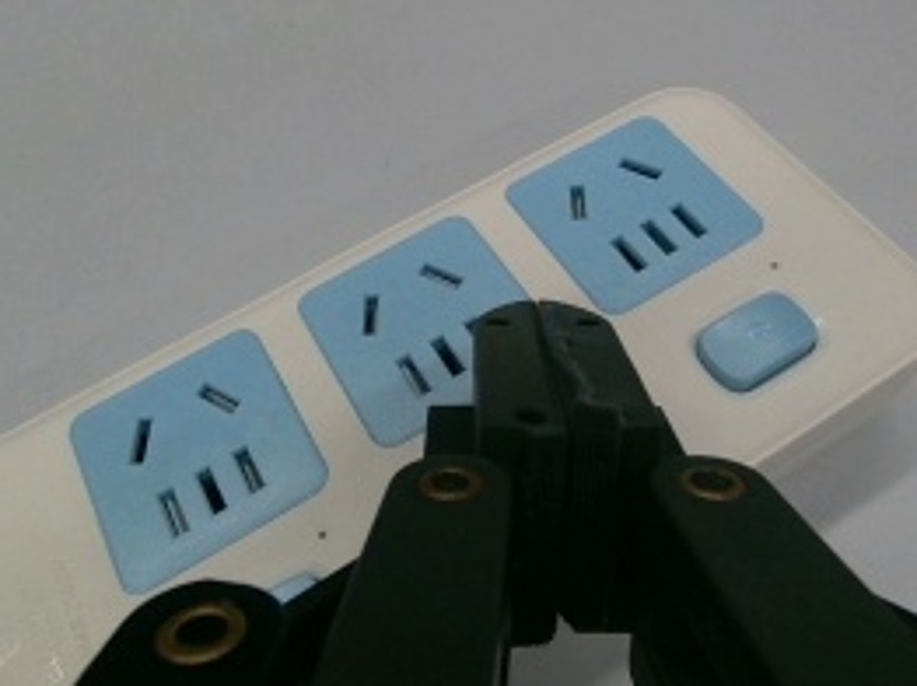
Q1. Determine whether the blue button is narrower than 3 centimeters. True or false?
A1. True.

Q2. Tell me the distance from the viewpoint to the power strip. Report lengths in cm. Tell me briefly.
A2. The depth of the power strip is 11.7 centimeters.

